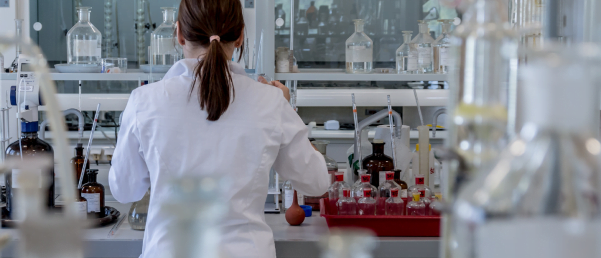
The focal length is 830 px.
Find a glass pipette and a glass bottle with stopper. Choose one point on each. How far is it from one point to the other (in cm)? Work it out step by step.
Glass pipette: pixel (89, 146), depth ≈ 286.5 cm
Glass bottle with stopper: pixel (84, 41), depth ≈ 316.1 cm
Offset across the image ≈ 40.2 cm
Depth offset = 316.1 - 286.5 = 29.6 cm
Total distance = √(offset across the image² + depth offset²) = √(40.2² + 29.6²) = 49.9 cm
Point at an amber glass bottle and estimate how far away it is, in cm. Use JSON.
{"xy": [28, 150], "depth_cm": 277.3}
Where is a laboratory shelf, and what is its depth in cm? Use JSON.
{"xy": [355, 76], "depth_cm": 306.1}
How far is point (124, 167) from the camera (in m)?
2.407
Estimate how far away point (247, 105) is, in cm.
235.2
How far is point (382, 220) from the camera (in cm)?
274.7
